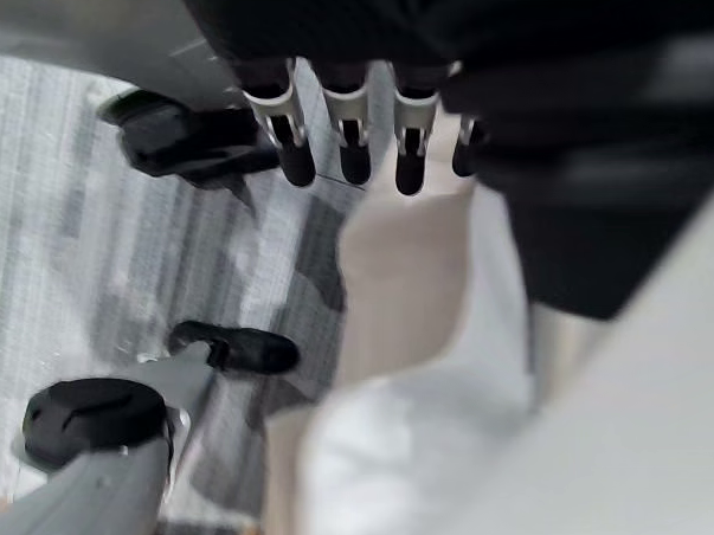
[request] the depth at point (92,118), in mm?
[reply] 566
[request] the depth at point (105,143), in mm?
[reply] 569
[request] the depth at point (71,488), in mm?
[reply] 217
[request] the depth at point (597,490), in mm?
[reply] 115
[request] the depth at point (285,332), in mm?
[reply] 628
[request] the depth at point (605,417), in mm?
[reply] 115
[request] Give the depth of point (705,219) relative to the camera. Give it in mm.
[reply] 51
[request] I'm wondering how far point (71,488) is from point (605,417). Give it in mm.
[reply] 284
